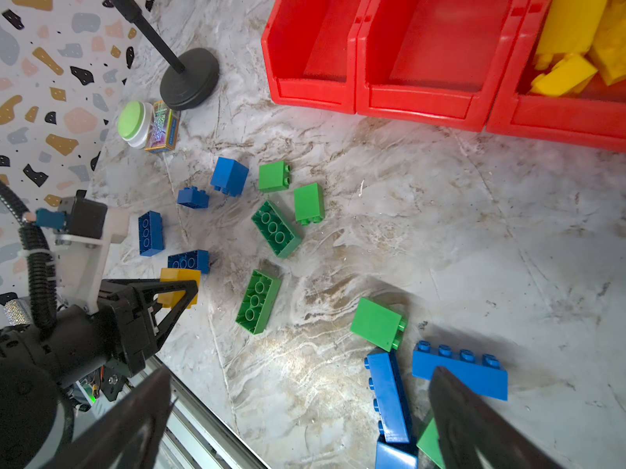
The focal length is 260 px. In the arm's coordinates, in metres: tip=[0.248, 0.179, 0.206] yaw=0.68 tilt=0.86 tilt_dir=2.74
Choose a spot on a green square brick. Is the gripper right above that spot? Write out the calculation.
Green square brick: pixel (307, 196)
Going straight down, the gripper lands at: (384, 338)
Error right in the picture ≈ -0.077 m
Error up in the picture ≈ 0.143 m
Picture right, in the arm's axes = (cos(yaw), sin(yaw)) = (cos(0.68), sin(0.68)) = (0.778, 0.629)
Picture up, in the arm's axes = (-sin(yaw), cos(yaw)) = (-0.629, 0.778)
Move = error right × picture right + error up × picture up = -0.077 × (0.778, 0.629) + 0.143 × (-0.629, 0.778) = (-0.150, 0.063) m
Target = tip + move = (0.248, 0.179) + (-0.150, 0.063) = (0.098, 0.242) m
Length of the move = √((-0.150)² + 0.063²) = 0.163 m
Lined up (within 0.02 m)? 0.163 ≥ 0.02, so no
